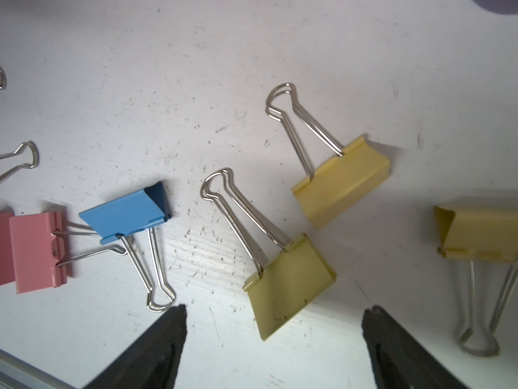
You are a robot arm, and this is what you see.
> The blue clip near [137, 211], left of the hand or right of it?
Left
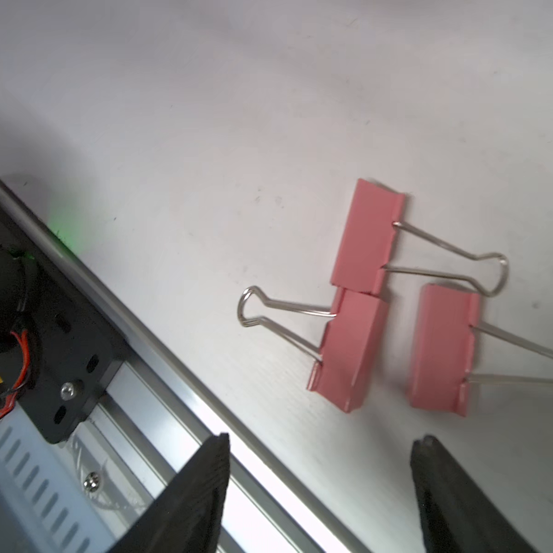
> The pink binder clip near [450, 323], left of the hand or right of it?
Right
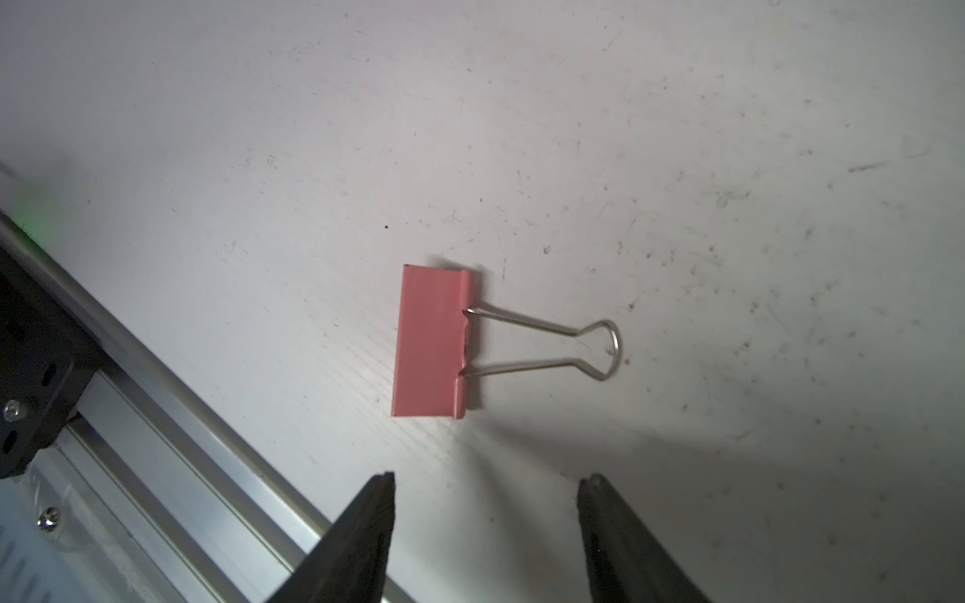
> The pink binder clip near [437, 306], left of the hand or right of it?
Left
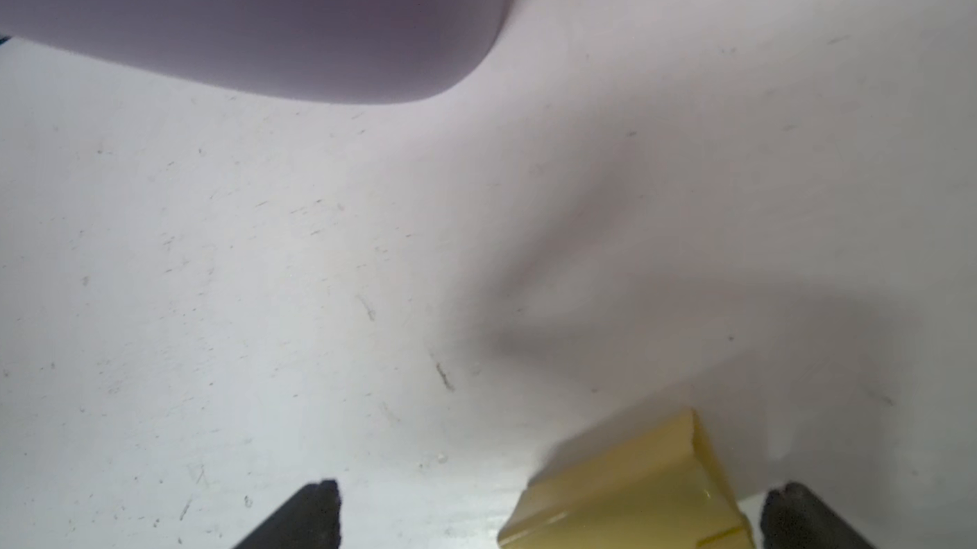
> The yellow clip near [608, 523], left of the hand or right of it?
Right
